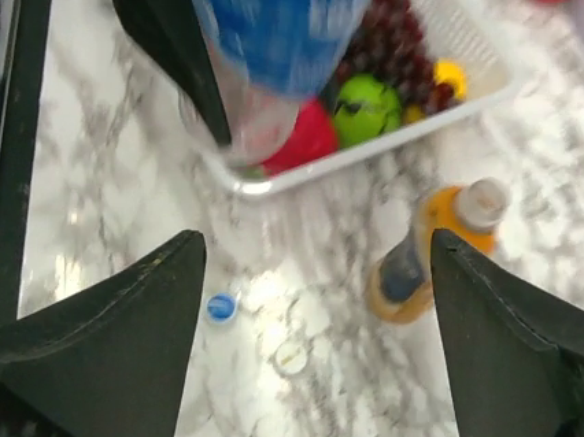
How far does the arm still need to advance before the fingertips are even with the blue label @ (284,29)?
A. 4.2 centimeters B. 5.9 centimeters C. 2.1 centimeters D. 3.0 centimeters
B.
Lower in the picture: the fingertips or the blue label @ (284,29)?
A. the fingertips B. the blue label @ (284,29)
A.
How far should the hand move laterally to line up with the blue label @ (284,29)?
Left 1.0 centimeters
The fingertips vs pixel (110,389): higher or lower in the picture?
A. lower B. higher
B.
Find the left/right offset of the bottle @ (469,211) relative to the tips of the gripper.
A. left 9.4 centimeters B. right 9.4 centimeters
B.
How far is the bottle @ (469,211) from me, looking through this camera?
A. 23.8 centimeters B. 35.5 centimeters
B.
